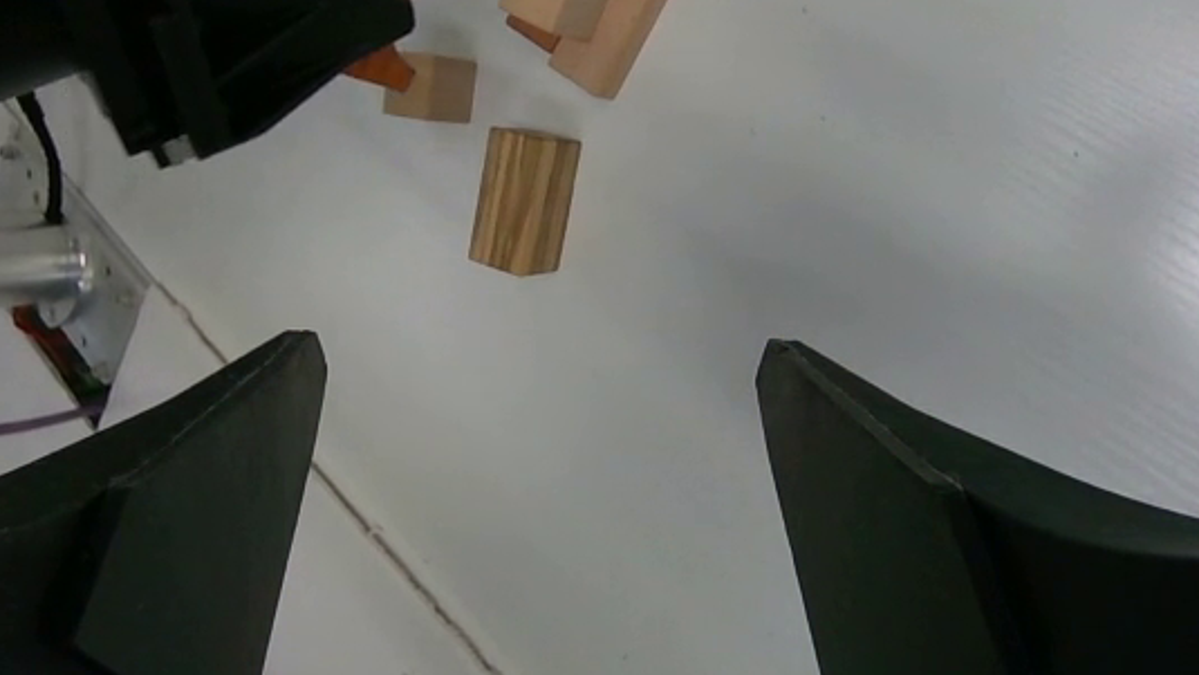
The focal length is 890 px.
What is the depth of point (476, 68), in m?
0.417
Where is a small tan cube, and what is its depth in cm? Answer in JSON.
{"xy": [440, 93], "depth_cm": 40.0}
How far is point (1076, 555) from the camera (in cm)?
6.1
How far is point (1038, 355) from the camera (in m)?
0.291
